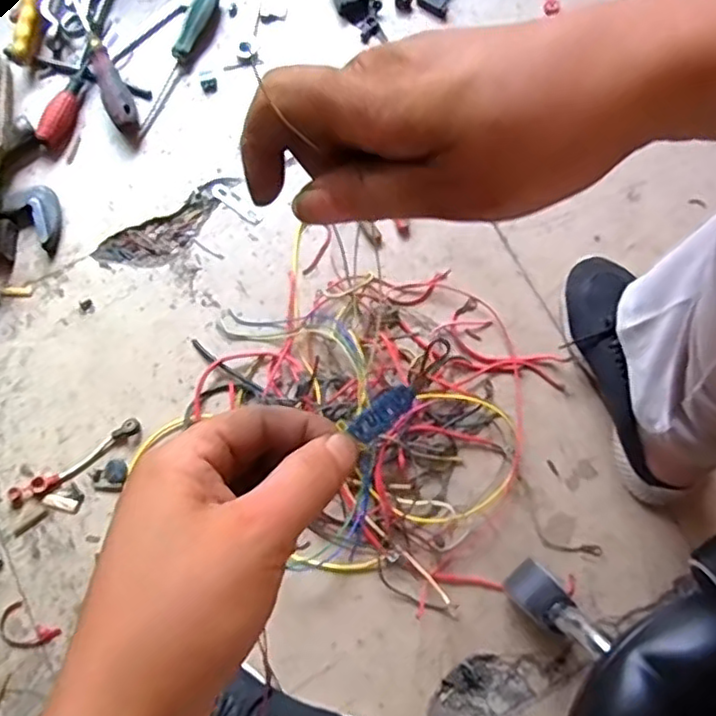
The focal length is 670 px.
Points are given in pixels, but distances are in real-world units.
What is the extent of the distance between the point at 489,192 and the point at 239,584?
0.144 m

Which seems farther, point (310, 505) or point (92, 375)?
point (92, 375)

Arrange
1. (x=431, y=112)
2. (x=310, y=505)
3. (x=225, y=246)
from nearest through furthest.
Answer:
(x=431, y=112) → (x=310, y=505) → (x=225, y=246)

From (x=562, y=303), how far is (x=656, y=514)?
0.225 meters

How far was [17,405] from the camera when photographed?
68.1 cm

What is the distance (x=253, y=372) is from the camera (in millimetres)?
689

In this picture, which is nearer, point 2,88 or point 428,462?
point 428,462

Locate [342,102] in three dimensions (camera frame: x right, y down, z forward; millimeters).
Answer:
(-5, -82, 212)

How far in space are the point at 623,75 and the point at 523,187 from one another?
0.041m

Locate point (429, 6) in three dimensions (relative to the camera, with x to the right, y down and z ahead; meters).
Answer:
(0.083, -0.409, 0.773)

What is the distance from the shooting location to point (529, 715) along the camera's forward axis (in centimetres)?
62.7

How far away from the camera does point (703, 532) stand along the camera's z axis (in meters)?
0.656

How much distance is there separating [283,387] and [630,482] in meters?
0.354

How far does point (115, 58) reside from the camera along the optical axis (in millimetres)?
759

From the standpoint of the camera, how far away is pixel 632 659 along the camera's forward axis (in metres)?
0.460

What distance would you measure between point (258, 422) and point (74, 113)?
0.638 metres

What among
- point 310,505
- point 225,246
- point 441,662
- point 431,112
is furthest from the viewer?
point 225,246

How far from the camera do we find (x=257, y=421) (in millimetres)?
258

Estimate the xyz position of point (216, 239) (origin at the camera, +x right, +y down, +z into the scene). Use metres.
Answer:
(-0.156, -0.130, 0.730)

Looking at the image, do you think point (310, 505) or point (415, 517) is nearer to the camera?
point (310, 505)

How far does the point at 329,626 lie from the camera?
0.640m

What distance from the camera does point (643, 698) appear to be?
1.462 feet

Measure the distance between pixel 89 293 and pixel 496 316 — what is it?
0.432 meters
